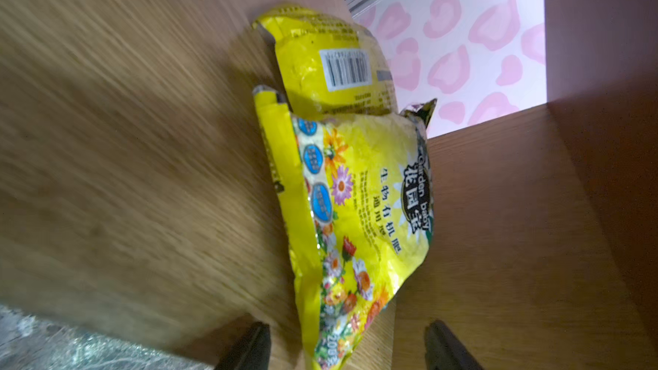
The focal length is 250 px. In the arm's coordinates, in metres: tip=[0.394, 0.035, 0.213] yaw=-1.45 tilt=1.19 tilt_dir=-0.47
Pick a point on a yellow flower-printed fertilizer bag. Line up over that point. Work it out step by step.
Yellow flower-printed fertilizer bag: at (360, 210)
Where the gripper would land: (334, 336)
Gap right in the picture ≈ 0.004 m
Gap up in the picture ≈ 0.049 m
Picture right, in the arm's axes = (cos(yaw), sin(yaw)) = (cos(-1.45), sin(-1.45)) = (0.121, -0.993)
Picture up, in the arm's axes = (-sin(yaw), cos(yaw)) = (0.993, 0.121)
Move = gap right × picture right + gap up × picture up = 0.004 × (0.121, -0.993) + 0.049 × (0.993, 0.121) = (0.049, 0.002) m
Goal = tip + move = (0.394, 0.035) + (0.049, 0.002) = (0.443, 0.037) m
Length of the move = √(0.049² + 0.002²) = 0.049 m
Lined up already (within 0.02 m)? 0.049 ≥ 0.02, so no
